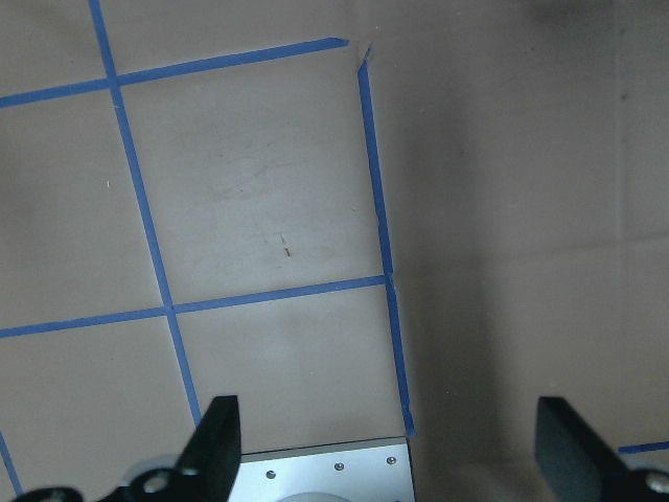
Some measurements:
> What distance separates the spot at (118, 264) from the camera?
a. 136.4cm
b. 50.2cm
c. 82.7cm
b
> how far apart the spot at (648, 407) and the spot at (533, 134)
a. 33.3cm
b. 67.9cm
a
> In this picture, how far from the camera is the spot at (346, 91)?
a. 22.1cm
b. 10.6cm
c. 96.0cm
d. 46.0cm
d
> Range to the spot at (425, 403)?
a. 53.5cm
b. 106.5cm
a
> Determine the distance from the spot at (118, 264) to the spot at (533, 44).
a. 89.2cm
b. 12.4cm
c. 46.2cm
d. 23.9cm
c
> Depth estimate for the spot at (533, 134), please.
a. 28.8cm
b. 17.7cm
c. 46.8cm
c
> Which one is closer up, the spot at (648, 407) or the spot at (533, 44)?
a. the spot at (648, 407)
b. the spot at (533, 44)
b
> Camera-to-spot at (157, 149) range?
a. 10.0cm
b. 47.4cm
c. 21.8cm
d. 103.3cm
b
